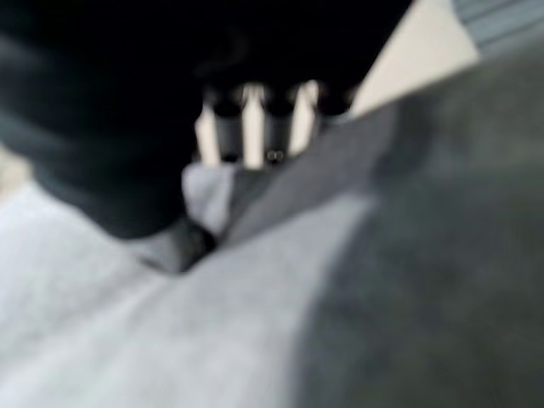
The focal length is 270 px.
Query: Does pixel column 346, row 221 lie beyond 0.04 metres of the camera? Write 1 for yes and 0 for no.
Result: 1
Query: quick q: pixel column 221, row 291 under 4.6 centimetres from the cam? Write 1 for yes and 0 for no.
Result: 0
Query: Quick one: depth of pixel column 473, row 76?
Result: ~7.5 centimetres.
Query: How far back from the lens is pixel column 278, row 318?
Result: ~8.4 centimetres.
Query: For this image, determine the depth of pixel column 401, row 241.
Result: ~7.8 centimetres.
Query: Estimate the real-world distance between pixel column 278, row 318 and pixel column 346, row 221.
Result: ~3.9 centimetres.
